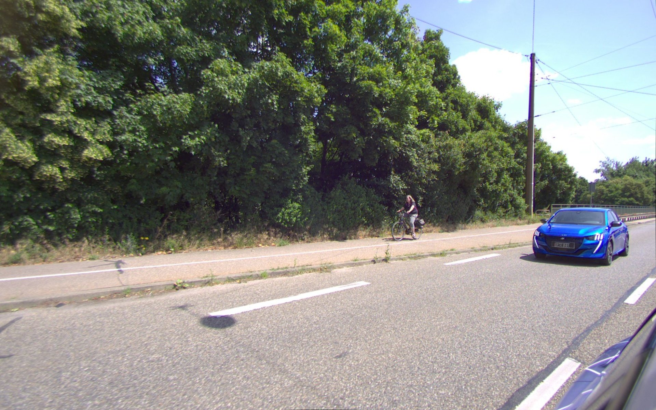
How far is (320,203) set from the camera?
1235cm

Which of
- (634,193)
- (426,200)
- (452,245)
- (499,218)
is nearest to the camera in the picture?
(452,245)

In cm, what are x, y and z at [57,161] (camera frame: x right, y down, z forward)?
(-629, -90, 800)

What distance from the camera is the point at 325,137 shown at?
1595cm

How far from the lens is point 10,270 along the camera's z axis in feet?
22.0

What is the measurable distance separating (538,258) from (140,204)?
11406 mm

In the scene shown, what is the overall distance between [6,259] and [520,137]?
3039 cm

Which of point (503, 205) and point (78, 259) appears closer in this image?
point (78, 259)

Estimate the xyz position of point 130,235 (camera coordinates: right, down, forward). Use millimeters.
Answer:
(-5174, 900, 9088)

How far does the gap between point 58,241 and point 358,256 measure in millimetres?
7468

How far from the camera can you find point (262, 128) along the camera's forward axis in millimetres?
10468

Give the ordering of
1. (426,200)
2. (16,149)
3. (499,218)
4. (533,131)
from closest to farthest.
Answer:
(16,149) < (426,200) < (499,218) < (533,131)

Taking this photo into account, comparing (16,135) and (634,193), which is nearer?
(16,135)

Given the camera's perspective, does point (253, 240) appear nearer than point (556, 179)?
Yes

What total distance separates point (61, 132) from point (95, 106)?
39.7 inches

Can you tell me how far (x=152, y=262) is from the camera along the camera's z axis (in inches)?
300

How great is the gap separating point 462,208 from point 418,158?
491 centimetres

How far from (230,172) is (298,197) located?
2.55 meters

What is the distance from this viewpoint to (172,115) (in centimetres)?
873

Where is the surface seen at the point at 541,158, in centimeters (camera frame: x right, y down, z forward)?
(1912, -360, 2974)

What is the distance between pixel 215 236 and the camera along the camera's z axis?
34.1 ft

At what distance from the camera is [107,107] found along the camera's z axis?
8.58 meters

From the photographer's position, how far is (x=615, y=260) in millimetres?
9090
